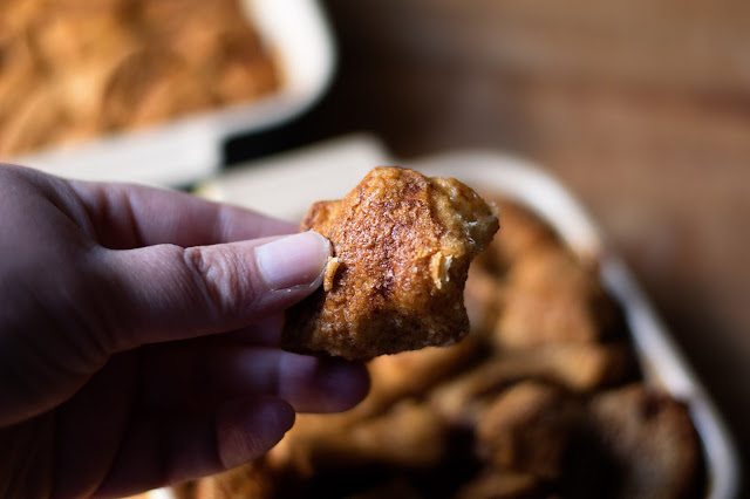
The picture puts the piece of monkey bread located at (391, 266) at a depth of 25.6 cm.
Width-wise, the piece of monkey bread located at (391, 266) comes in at 4.4 cm.
